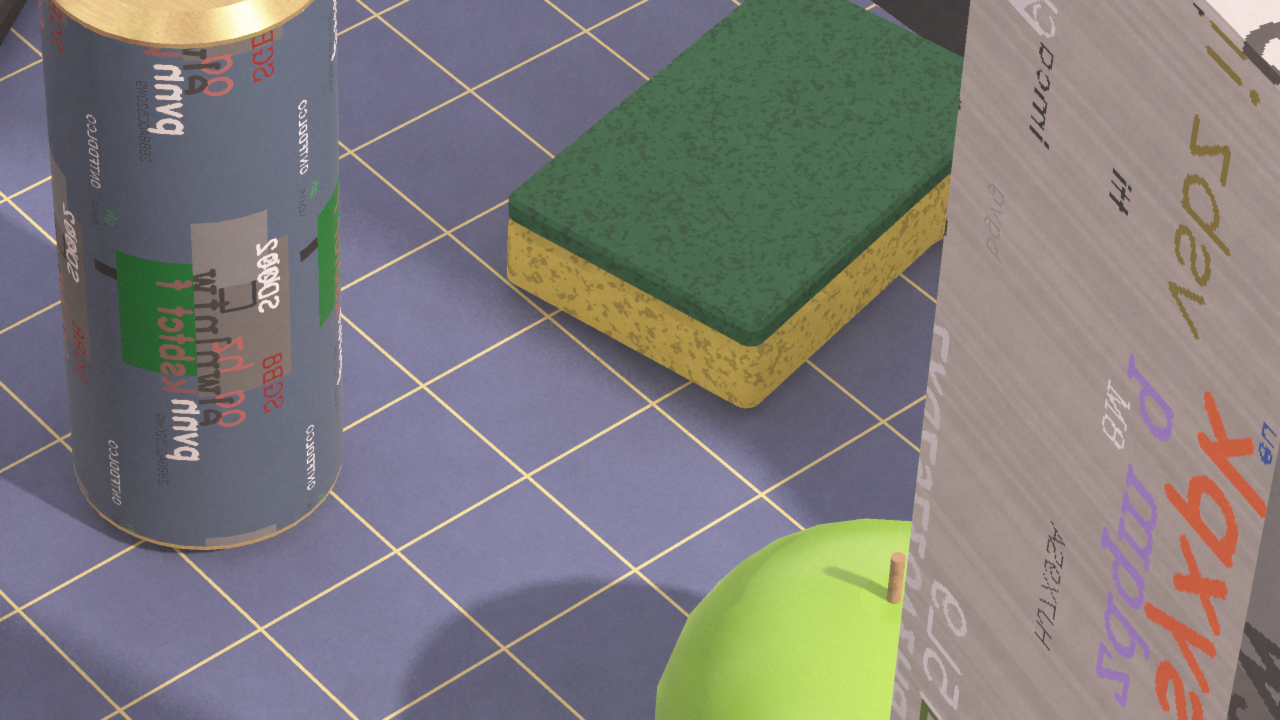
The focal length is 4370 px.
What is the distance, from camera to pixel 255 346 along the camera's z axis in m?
0.810

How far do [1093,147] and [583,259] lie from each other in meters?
0.371

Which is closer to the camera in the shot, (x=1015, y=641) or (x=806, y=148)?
(x=1015, y=641)

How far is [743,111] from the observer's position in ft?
2.994

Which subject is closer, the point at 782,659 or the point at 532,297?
the point at 782,659

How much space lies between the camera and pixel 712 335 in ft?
2.866

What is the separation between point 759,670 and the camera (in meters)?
0.741

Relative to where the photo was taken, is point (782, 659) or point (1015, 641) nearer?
point (1015, 641)

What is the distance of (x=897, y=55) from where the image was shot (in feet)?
3.043

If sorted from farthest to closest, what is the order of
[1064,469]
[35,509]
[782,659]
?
[35,509]
[782,659]
[1064,469]

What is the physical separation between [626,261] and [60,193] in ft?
0.427

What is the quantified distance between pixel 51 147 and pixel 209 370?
51 mm

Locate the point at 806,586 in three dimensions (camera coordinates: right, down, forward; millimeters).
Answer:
(29, 39, 749)

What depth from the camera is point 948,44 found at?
234.1 centimetres

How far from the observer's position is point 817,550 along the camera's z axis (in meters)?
0.757

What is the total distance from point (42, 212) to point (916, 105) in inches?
7.27

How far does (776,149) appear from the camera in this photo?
2.966ft

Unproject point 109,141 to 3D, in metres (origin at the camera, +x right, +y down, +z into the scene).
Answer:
(-0.094, -0.039, 0.776)

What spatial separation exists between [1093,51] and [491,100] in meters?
0.444

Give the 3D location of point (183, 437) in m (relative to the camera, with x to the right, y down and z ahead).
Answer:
(-0.086, 0.015, 0.822)

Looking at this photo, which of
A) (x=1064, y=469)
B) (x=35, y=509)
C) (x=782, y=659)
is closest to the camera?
(x=1064, y=469)

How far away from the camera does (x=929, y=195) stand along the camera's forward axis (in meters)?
0.906

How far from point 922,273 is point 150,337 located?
18.5cm
